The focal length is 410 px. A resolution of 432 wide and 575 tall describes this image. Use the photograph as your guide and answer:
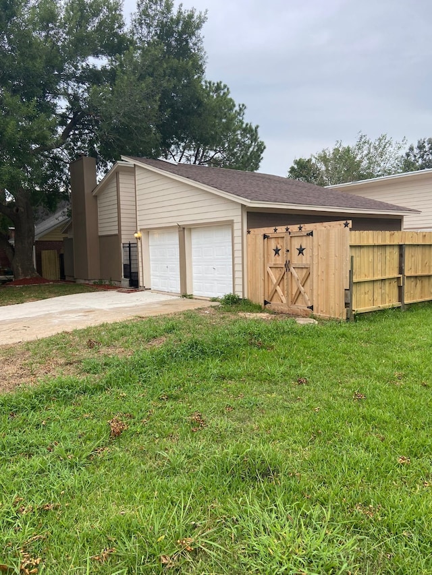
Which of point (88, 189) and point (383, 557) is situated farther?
point (88, 189)

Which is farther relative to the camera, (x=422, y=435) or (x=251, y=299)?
(x=251, y=299)

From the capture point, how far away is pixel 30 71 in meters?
16.4

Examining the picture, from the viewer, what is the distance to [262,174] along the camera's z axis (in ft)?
58.9

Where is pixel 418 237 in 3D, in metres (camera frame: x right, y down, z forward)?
(4.58, -1.13, 9.22)

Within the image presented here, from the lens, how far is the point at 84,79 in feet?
64.5

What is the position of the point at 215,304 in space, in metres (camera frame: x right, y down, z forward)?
(-0.01, 0.43, 10.35)

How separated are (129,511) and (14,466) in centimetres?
107

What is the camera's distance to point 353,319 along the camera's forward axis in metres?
7.56

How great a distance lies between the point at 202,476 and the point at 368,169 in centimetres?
3851

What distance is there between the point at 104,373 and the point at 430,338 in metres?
4.73

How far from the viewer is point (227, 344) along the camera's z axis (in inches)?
224

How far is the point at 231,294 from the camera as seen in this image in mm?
10484

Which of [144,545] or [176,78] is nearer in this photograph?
[144,545]

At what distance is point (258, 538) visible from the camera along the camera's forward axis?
6.72ft

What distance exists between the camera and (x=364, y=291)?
7.93 m

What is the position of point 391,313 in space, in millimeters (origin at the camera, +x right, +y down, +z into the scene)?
(3561, 521, 8305)

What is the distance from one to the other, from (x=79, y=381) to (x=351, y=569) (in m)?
3.33

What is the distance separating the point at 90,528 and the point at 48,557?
241 millimetres

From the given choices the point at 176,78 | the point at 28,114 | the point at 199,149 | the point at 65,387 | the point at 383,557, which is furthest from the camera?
the point at 199,149

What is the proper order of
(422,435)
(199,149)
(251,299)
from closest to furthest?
1. (422,435)
2. (251,299)
3. (199,149)

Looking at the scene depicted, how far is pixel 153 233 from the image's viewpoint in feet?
46.0

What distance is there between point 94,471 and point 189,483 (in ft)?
2.25
